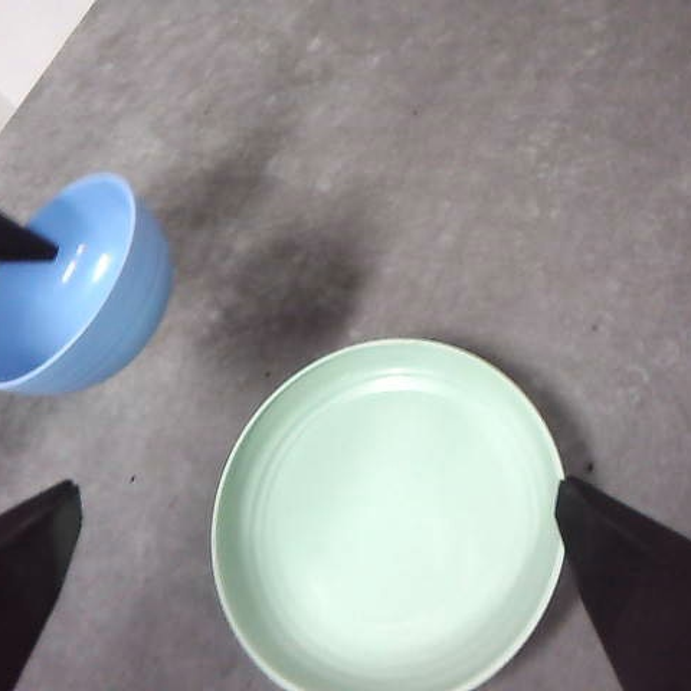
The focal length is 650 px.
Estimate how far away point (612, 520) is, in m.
0.101
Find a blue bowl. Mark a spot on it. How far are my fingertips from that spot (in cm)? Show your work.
Where the fingertips would meet: at (323, 499), depth ~ 12.3 cm
Blue bowl: at (62, 323), depth ~ 41.1 cm
Forward = object depth - fingertip depth = 41.1 - 12.3 = 28.8 cm
Right of the fingertips ~ -16.2 cm
Down from the fingertips ~ -4.2 cm
Distance = sqrt(forward**2 + right**2 + down**2) = sqrt(28.8**2 + (-16.2)**2 + (-4.2)**2) = 33.3 cm
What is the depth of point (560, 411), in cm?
35.6
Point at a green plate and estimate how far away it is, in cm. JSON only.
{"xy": [387, 546], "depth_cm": 35.7}
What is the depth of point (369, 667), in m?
0.334
